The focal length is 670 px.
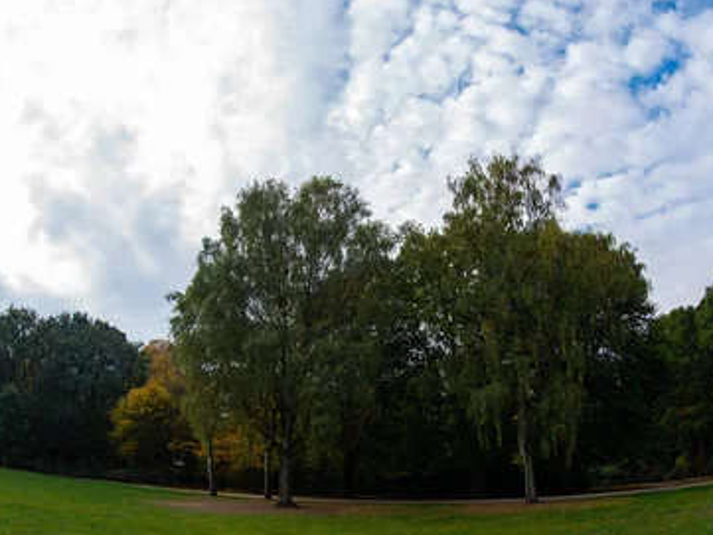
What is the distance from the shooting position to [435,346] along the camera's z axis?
39.1 meters

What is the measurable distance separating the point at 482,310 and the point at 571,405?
5921 millimetres

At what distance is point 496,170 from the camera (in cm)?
3298

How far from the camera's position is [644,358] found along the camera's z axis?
4187 cm

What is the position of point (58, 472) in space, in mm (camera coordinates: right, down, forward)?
(-27932, 19349, 64855)

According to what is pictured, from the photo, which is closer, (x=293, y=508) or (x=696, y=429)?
(x=293, y=508)

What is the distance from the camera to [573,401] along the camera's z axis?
28.8 meters

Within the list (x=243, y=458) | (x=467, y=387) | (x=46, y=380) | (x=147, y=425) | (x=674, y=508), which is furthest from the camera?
(x=46, y=380)

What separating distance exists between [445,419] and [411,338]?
18.9 ft

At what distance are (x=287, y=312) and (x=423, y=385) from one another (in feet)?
26.7

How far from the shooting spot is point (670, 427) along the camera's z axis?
2078 inches

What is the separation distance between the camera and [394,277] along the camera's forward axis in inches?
1441

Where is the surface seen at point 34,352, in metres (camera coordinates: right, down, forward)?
(-34.00, 9.04, 73.43)

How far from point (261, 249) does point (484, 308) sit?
1171cm

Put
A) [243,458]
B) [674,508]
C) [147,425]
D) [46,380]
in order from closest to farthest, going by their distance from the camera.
[674,508] → [243,458] → [147,425] → [46,380]

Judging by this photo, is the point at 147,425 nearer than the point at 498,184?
No

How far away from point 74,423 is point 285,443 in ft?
140

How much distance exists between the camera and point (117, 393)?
71.0m

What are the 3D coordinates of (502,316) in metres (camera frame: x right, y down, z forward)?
(6.74, 2.28, 30.45)

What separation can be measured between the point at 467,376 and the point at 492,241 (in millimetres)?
6505

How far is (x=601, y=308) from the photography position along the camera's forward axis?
33464 millimetres

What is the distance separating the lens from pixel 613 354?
40324mm

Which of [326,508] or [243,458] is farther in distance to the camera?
[243,458]
